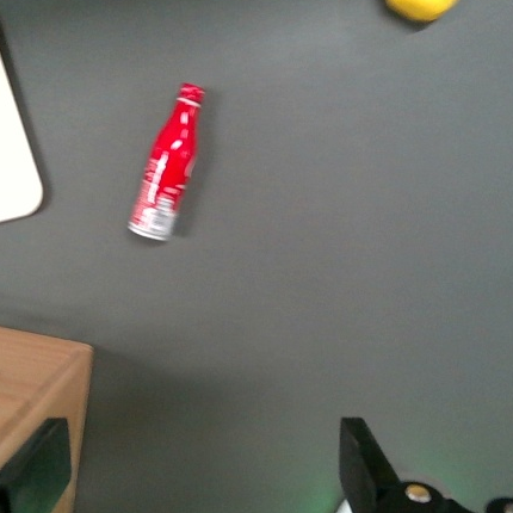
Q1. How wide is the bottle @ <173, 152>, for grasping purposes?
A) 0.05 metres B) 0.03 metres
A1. A) 0.05 metres

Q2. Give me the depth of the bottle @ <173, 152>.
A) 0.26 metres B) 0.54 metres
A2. B) 0.54 metres

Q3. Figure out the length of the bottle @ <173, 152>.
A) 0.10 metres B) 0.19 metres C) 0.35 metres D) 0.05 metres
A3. B) 0.19 metres

